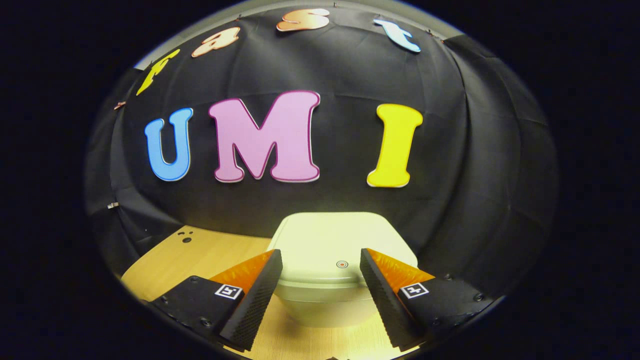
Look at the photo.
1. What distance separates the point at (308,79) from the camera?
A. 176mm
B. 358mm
B. 358mm
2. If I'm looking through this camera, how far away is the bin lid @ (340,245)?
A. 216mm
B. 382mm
A. 216mm
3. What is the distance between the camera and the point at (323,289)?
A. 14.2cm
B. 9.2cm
A. 14.2cm
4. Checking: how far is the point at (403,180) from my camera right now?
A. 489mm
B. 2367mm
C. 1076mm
A. 489mm
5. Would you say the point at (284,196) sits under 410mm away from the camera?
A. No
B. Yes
A. No
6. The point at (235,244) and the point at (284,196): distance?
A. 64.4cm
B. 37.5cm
B. 37.5cm
